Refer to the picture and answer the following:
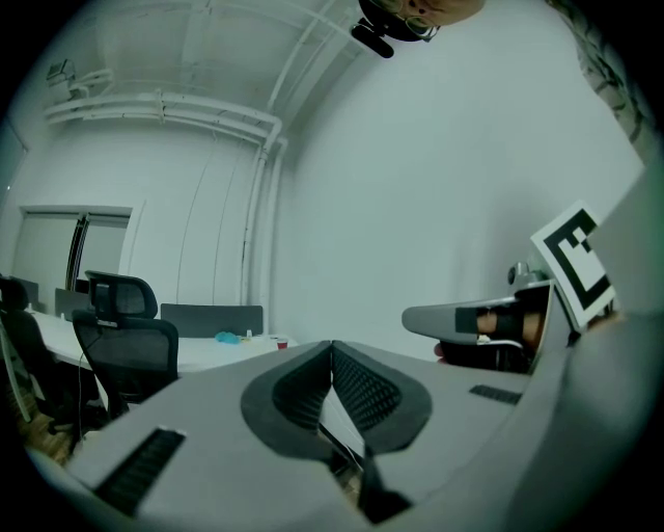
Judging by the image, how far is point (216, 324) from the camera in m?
0.978

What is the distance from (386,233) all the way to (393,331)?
0.423 metres

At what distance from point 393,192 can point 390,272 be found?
0.359 metres

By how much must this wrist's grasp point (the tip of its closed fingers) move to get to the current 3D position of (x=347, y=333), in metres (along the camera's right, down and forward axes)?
(0.072, 0.312, 0.698)

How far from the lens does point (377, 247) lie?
699mm

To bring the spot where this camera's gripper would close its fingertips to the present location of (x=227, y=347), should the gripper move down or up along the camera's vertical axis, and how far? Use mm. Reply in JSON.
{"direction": "down", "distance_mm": 474}

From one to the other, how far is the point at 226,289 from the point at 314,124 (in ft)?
6.563

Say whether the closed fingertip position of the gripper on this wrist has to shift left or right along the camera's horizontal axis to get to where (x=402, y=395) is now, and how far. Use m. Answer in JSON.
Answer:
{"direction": "right", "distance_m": 0.020}

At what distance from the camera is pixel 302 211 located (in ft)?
4.616

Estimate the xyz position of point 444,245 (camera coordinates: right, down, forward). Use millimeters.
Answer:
(380, -68, 462)

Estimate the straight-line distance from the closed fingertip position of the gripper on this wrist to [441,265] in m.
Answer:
0.512

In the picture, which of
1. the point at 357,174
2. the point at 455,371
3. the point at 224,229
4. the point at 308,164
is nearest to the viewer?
the point at 455,371

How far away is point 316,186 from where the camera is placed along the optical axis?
1.229 metres

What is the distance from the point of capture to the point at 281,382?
0.201 ft

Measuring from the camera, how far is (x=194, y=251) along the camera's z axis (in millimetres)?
1055

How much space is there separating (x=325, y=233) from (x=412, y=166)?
2.184ft

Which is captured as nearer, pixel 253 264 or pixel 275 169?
pixel 253 264

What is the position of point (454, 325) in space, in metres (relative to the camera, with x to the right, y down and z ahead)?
(0.099, 0.049, 0.103)

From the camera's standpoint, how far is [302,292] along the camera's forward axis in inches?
49.65

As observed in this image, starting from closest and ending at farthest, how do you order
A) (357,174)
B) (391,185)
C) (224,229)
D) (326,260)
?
(391,185), (357,174), (326,260), (224,229)

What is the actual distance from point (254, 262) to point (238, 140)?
4.806ft

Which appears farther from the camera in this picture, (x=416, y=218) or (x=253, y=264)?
(x=253, y=264)

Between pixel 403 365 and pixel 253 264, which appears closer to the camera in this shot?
pixel 403 365

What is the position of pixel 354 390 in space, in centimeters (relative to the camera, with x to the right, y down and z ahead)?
(1.4, 7.8, 8.2)

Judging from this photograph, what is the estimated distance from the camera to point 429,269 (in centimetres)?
50.4

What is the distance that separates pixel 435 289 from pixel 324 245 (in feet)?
2.445

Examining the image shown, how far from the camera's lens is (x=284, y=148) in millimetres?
1536
